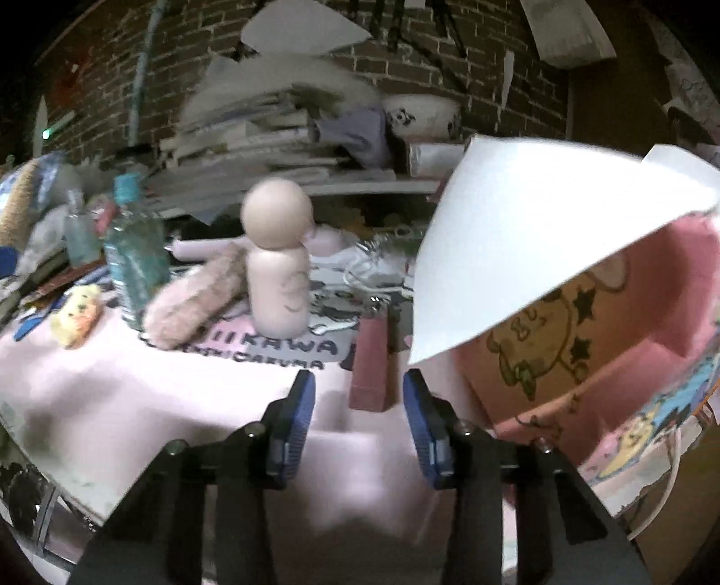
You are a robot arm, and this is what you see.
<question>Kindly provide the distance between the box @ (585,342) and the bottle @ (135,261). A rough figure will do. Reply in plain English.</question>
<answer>Straight line: 25 cm.</answer>
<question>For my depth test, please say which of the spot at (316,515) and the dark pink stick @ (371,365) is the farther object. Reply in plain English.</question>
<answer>The dark pink stick @ (371,365) is more distant.</answer>
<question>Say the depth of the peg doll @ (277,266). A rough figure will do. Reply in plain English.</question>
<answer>Around 15 cm.</answer>
